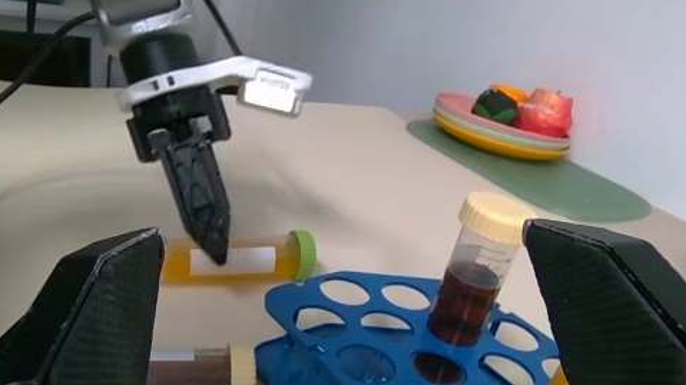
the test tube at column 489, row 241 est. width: 25 millimeters
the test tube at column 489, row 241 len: 76 millimeters
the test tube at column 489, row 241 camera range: 253 millimeters
